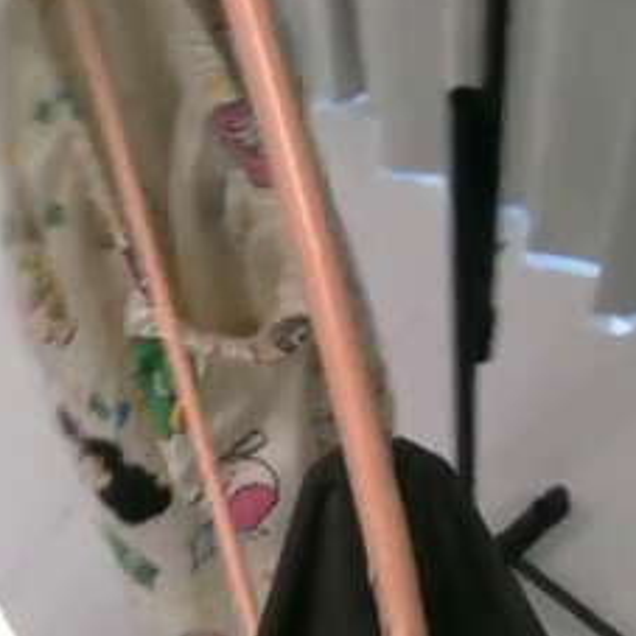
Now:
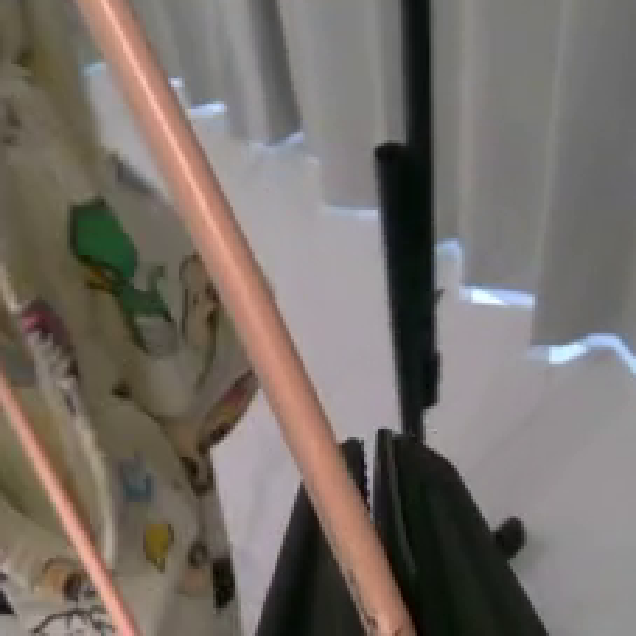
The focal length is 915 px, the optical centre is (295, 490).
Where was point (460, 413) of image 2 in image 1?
[517, 374]
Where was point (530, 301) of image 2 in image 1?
[596, 270]
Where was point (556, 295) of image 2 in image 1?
[622, 268]
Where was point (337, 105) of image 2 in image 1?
[411, 61]
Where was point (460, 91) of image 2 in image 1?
[537, 51]
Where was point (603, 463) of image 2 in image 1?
out of view
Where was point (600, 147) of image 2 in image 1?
out of view
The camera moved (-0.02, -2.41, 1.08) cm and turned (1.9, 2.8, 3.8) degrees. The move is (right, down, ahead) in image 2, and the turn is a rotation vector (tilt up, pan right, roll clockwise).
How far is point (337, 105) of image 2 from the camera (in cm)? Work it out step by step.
In image 1: (411, 61)
Lens distortion: small
Corrected for the turn = (411, 61) rotated by (-1.9, -2.8, -3.8) degrees = (337, 94)
Shift in y = 94 - 105 = -11 px
Pixels from centre = 94 - 490 = -396 px
Depth = (focal length · move down - pixels from centre · move ahead) / shift = (915 · (-2.41) - (-396) · 1.08) / (-11) = (-2205.15 - (-427.68)) / (-11) = -1777.47 / (-11) = 161.6 cm
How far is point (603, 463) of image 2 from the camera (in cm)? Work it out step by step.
In image 1: out of view, so can't triangulate
Estimated depth ≈ 137.3 cm
